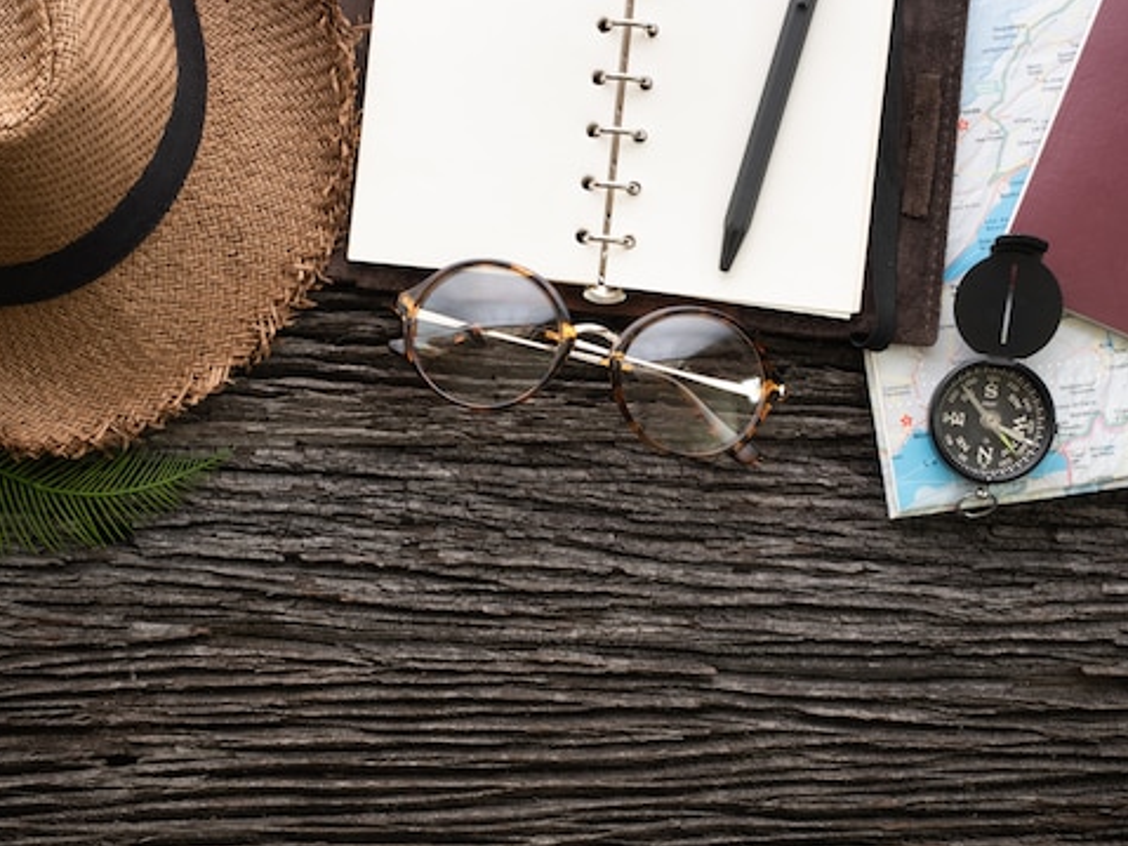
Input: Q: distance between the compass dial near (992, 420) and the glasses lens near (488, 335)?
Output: roughly 0.190 m
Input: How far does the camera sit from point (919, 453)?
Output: roughly 0.780 m
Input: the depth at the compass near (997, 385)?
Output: roughly 0.774 m
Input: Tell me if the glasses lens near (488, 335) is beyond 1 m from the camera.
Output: no
